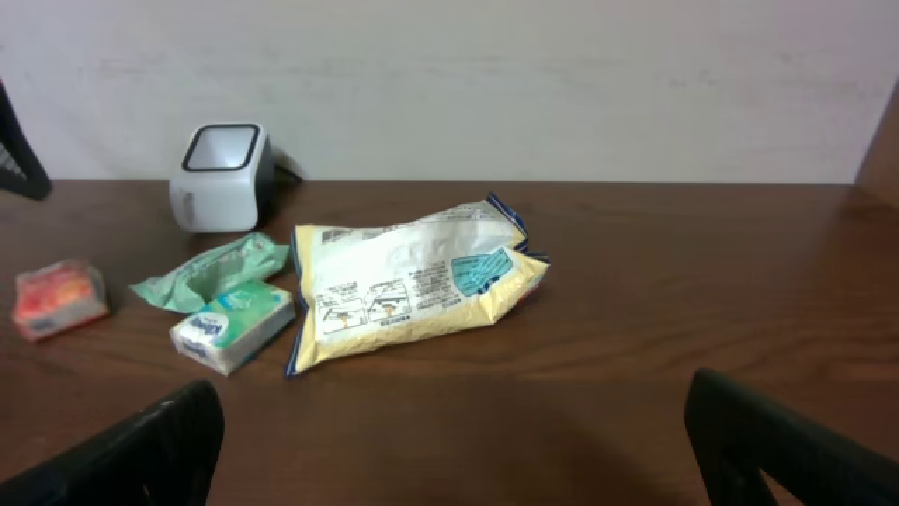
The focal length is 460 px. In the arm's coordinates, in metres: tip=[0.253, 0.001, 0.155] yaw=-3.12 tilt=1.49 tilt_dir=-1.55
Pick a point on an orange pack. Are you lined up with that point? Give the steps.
Orange pack: pixel (59, 297)
Where the gripper would land if lowered vertically: below the image
Gap right in the image ≈ -0.298 m
Gap up in the image ≈ 0.217 m
Image right, in the arm's axes = (cos(yaw), sin(yaw)) = (cos(-3.12), sin(-3.12)) = (-1.000, -0.022)
Image up, in the arm's axes = (-sin(yaw), cos(yaw)) = (0.022, -1.000)
Move = gap right × image right + gap up × image up = -0.298 × (-1.000, -0.022) + 0.217 × (0.022, -1.000) = (0.303, -0.210) m
New position = tip + move = (0.253, 0.001) + (0.303, -0.210) = (0.556, -0.209) m
Distance to move = √(0.303² + (-0.210)²) = 0.369 m
Lined up (within 0.02 m)? 0.369 ≥ 0.02, so no
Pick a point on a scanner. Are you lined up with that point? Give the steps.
Scanner: pixel (222, 174)
Where the gripper would land if lowered vertically: below the image
Gap right in the image ≈ -0.231 m
Gap up in the image ≈ 0.377 m
Image right, in the arm's axes = (cos(yaw), sin(yaw)) = (cos(-3.12), sin(-3.12)) = (-1.000, -0.022)
Image up, in the arm's axes = (-sin(yaw), cos(yaw)) = (0.022, -1.000)
Move = gap right × image right + gap up × image up = -0.231 × (-1.000, -0.022) + 0.377 × (0.022, -1.000) = (0.239, -0.372) m
New position = tip + move = (0.253, 0.001) + (0.239, -0.372) = (0.492, -0.371) m
Distance to move = √(0.239² + (-0.372)²) = 0.442 m
Lined up (within 0.02 m)? 0.442 ≥ 0.02, so no
